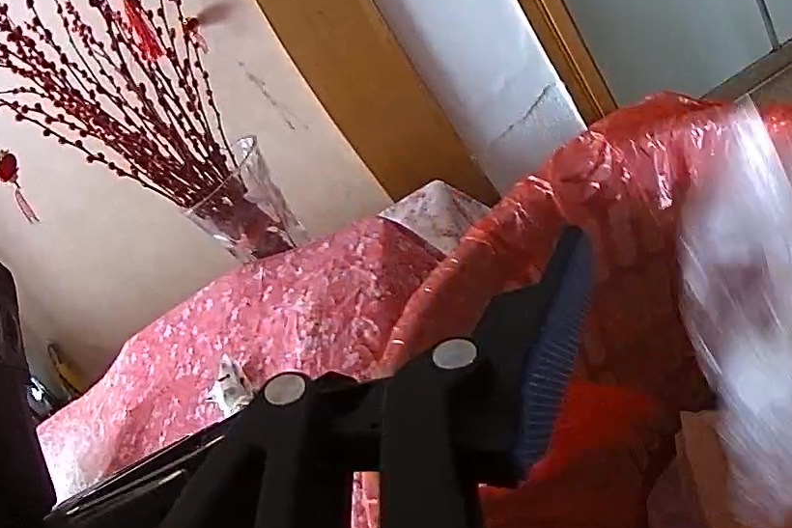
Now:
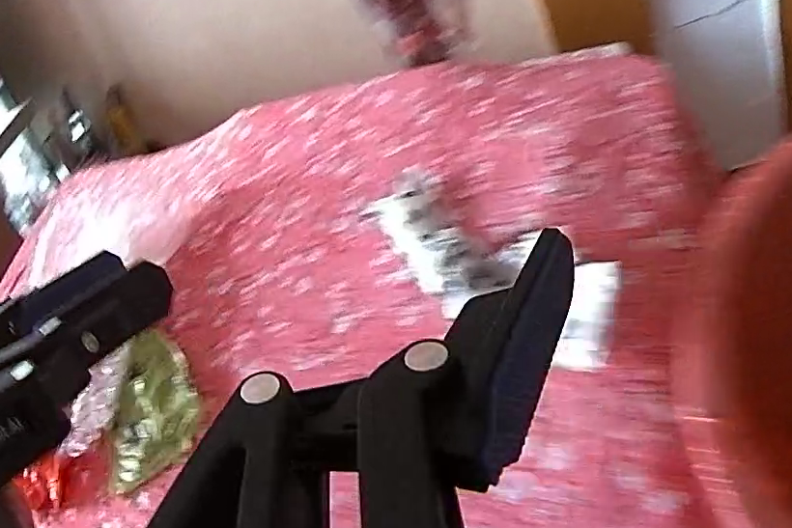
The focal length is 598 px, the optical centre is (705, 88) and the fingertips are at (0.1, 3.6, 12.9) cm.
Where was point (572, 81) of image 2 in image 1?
[324, 252]
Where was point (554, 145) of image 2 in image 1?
[306, 313]
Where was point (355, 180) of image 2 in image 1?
[203, 375]
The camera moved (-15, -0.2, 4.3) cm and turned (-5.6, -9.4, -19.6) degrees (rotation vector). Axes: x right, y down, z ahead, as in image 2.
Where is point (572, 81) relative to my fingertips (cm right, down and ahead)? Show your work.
In image 1: (324, 252)
Lens distortion: too large to triangulate
Estimated depth ≈ 35.2 cm
Right of the camera ≈ -8.0 cm
Down from the camera ≈ -0.4 cm
From the fingertips = (right, down, depth) - fingertips = (-8.0, -0.4, 35.2) - (0.1, 3.6, 12.9) = (-8.1, -4.0, 22.3) cm
Between the fingers? no
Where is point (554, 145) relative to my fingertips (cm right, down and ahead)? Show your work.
In image 1: (306, 313)
Lens distortion: too large to triangulate
Estimated depth ≈ 30.0 cm
Right of the camera ≈ -7.8 cm
Down from the camera ≈ 2.9 cm
From the fingertips = (right, down, depth) - fingertips = (-7.8, 2.9, 30.0) - (0.1, 3.6, 12.9) = (-7.9, -0.7, 17.1) cm
Between the fingers? no
